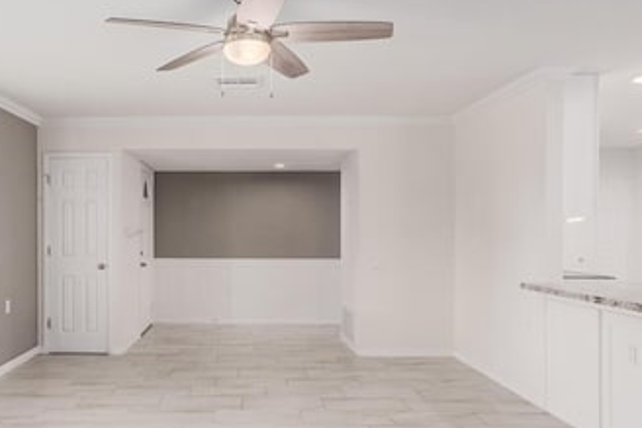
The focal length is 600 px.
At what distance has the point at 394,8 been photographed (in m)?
3.22

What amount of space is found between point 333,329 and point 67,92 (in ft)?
15.2

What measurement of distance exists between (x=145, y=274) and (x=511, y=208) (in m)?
4.48

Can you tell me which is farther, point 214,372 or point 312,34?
point 214,372

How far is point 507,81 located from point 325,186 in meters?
3.87

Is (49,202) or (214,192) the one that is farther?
(214,192)

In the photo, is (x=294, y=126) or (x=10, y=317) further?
(x=294, y=126)

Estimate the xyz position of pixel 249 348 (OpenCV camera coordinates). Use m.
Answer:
(-0.81, 1.48, 6.58)

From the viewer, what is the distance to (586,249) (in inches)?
192

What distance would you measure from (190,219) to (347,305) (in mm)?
2613

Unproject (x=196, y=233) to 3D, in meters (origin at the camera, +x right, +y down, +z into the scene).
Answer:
(-1.75, 0.27, 8.24)

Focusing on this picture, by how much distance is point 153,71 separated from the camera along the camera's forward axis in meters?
4.20

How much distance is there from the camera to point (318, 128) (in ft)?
20.5

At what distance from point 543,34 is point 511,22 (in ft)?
1.12

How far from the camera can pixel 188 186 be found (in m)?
8.24

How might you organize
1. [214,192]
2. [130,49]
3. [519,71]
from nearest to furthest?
1. [130,49]
2. [519,71]
3. [214,192]

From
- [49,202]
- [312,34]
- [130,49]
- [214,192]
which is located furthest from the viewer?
[214,192]

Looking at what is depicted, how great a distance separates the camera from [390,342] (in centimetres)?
633

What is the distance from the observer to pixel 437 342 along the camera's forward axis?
638 cm

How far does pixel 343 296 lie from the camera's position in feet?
24.2

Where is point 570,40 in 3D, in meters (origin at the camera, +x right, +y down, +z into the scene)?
(1.46, -1.05, 3.93)

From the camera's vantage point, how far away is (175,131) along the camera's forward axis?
19.6 ft

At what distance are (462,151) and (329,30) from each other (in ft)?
12.2
